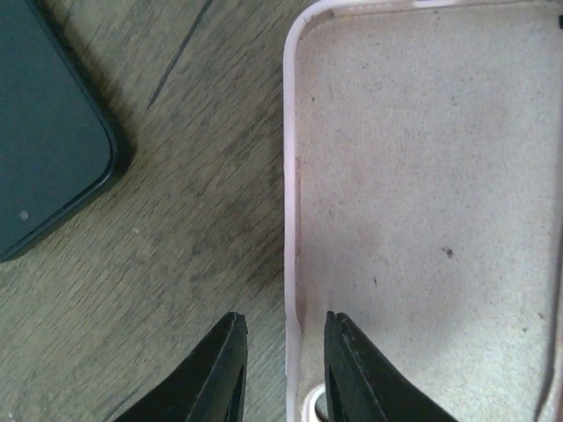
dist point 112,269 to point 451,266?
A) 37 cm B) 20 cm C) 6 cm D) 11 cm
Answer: D
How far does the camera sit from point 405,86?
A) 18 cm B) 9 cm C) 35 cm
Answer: B
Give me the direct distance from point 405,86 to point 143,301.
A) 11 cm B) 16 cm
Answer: A
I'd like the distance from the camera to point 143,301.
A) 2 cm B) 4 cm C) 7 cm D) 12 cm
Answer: D
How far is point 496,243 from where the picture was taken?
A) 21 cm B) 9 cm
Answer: B
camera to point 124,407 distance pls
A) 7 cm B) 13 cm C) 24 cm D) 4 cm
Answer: B
